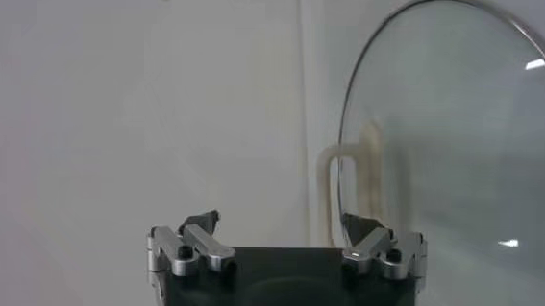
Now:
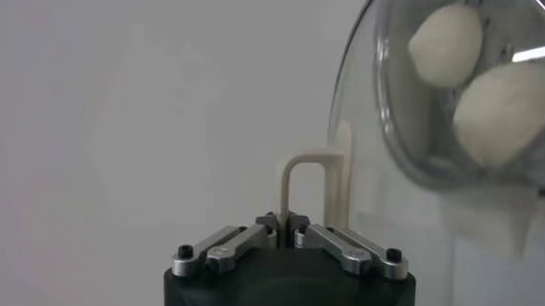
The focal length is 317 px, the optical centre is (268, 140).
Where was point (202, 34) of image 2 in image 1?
out of view
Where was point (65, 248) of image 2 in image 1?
out of view
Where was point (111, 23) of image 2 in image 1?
out of view
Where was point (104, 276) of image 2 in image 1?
out of view
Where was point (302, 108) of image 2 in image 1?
[145, 16]
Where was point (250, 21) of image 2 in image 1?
out of view
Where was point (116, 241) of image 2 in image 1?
out of view
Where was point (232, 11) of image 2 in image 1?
out of view
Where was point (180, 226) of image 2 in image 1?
[24, 147]
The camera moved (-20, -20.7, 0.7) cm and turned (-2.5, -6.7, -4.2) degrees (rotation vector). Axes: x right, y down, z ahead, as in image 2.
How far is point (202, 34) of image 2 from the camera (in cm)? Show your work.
Same point in image 1: out of view, so can't triangulate
Depth by eye ≈ 58.8 cm
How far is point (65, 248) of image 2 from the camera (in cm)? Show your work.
Same point in image 1: out of view, so can't triangulate
Depth by eye ≈ 60.1 cm
